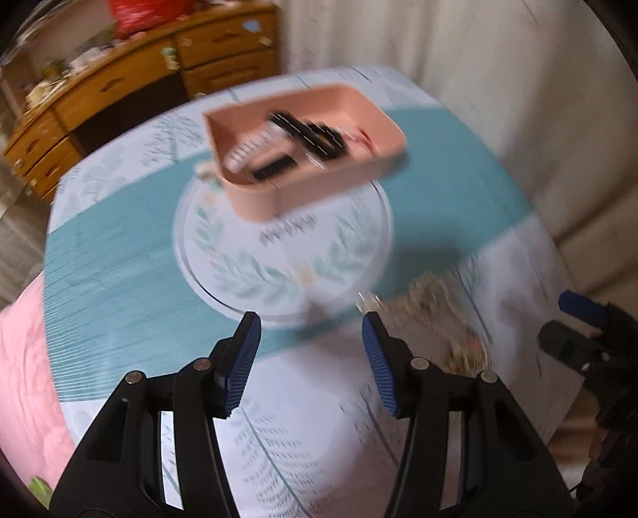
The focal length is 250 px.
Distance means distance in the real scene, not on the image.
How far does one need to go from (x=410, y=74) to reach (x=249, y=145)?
419mm

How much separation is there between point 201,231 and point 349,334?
15.9 centimetres

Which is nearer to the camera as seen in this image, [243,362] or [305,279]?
[243,362]

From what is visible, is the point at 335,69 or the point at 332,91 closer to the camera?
the point at 332,91

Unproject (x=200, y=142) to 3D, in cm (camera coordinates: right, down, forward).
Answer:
(-14.0, -13.6, 26.1)

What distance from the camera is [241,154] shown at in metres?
0.191

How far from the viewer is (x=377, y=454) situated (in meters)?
0.139

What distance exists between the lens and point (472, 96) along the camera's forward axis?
0.271 meters

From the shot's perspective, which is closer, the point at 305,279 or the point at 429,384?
the point at 429,384

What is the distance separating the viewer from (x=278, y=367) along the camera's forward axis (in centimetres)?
16.8

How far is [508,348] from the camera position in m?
0.174

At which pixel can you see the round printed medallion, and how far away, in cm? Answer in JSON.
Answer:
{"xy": [279, 255], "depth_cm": 20.5}

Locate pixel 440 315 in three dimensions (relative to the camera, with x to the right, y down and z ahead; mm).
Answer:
(112, 56, 188)

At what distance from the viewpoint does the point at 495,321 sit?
0.186m

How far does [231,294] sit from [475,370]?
0.221 metres

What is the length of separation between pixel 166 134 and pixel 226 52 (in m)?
0.623

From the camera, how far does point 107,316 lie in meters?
0.169

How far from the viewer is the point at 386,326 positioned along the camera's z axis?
18.3cm
